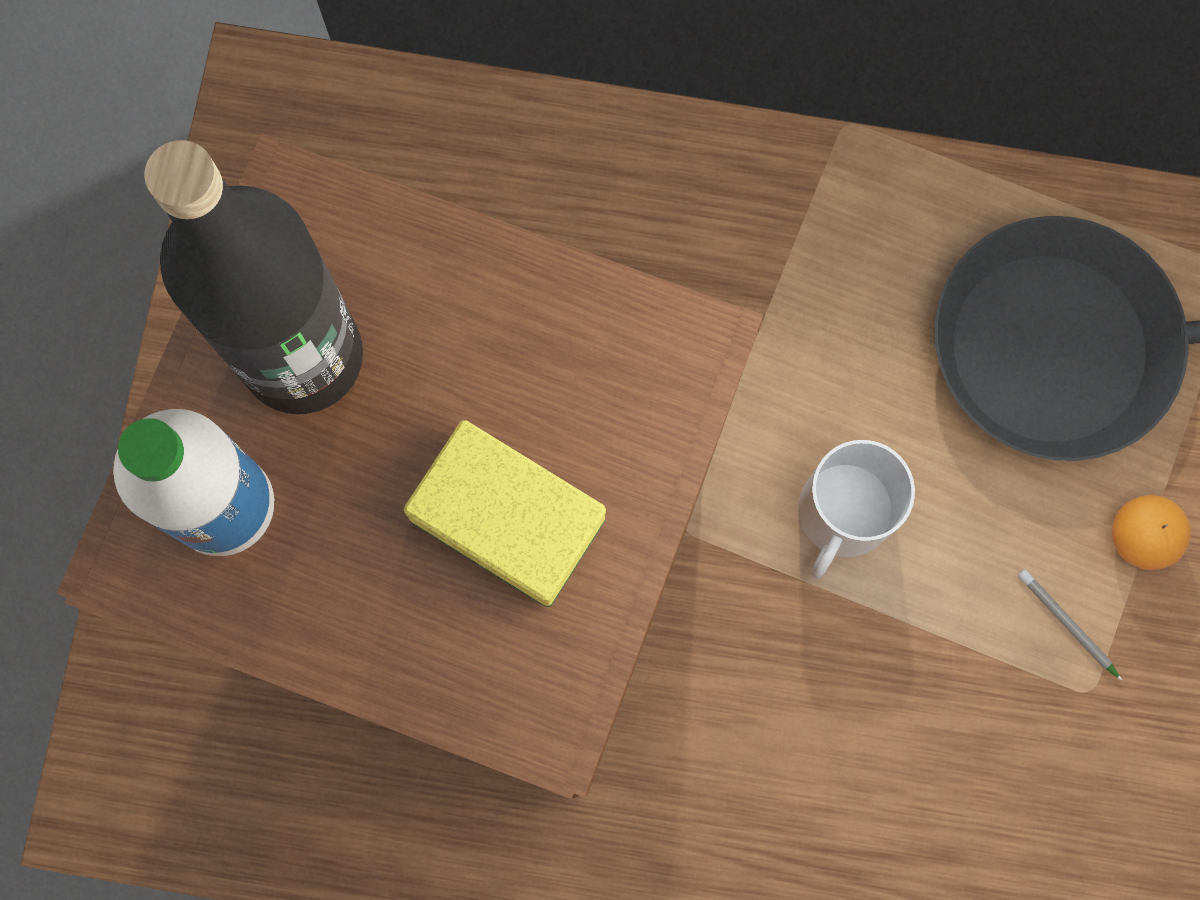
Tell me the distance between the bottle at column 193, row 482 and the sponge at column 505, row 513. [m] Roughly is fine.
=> 0.2 m
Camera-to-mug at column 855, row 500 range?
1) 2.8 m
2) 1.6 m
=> 2
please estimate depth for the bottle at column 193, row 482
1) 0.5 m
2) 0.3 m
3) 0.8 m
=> 3
